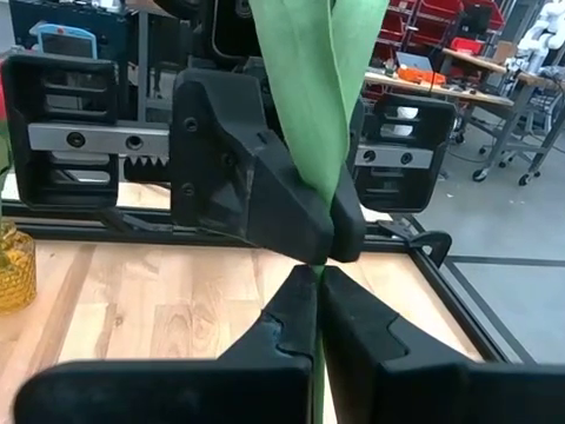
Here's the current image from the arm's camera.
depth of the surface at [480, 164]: 3.97 meters
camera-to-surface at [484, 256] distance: 2.44 meters
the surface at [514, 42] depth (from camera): 3.58 meters
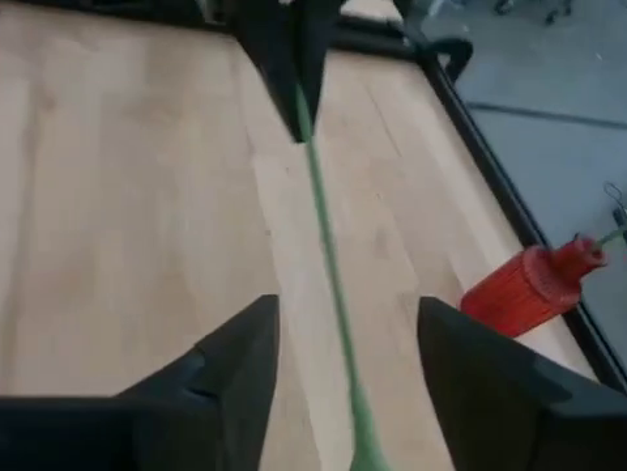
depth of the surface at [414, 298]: 0.40 meters
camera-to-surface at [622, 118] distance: 2.92 meters
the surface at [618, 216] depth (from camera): 2.18 meters
